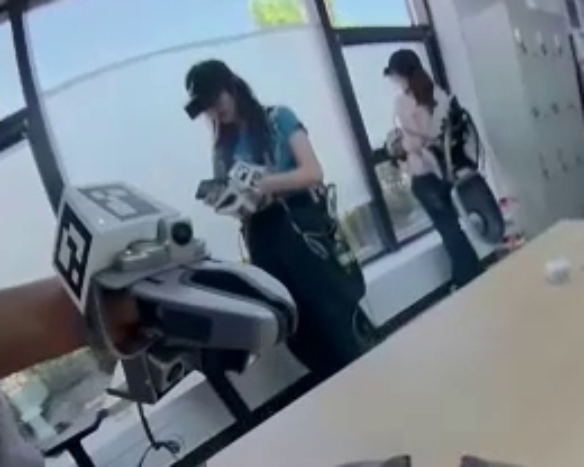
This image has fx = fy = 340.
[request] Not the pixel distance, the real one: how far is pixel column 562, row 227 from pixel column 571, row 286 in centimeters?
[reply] 32 centimeters.
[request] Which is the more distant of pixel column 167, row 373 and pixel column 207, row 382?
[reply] Pixel column 207, row 382.
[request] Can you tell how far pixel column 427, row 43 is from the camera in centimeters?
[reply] 232 centimeters.
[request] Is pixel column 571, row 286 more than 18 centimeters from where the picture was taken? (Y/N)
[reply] Y.
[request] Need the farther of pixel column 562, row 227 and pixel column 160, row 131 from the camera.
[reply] Pixel column 160, row 131.
